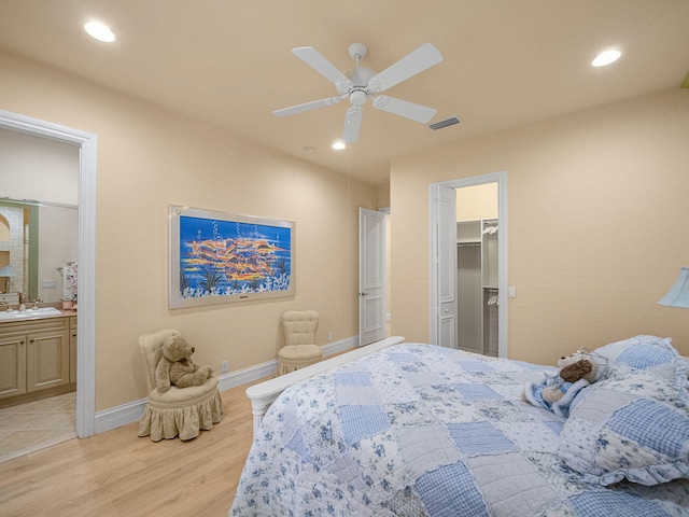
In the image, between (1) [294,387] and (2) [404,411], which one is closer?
(2) [404,411]

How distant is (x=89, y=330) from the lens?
7.93 ft

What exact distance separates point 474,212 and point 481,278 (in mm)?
1005

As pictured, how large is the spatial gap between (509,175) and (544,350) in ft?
5.98

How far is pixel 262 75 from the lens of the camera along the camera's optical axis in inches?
92.4

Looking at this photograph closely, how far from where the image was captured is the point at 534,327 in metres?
3.09

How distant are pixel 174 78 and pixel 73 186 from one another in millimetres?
2208

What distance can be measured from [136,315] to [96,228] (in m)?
0.78

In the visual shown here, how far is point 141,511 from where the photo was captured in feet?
5.61

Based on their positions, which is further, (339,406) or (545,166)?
(545,166)

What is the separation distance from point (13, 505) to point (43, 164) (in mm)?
3247

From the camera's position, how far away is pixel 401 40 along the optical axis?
196 cm

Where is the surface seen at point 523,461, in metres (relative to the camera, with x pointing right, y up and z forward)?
(0.63, -0.72, 1.08)

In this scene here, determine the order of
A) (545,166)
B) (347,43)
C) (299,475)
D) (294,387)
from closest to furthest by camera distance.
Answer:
1. (299,475)
2. (294,387)
3. (347,43)
4. (545,166)

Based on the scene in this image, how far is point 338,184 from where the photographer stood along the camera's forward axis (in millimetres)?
4785

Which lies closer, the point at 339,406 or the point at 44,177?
the point at 339,406

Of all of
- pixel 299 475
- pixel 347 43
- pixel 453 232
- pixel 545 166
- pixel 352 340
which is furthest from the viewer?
pixel 352 340

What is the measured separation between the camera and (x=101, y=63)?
2201 millimetres

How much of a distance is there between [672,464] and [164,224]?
11.3 feet

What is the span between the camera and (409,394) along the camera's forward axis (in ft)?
5.31

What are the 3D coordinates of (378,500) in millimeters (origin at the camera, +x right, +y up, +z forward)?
(125, -894, 1134)

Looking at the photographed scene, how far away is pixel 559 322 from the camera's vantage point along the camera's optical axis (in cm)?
297

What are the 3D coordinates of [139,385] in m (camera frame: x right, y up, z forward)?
(-1.80, -1.11, 2.69)
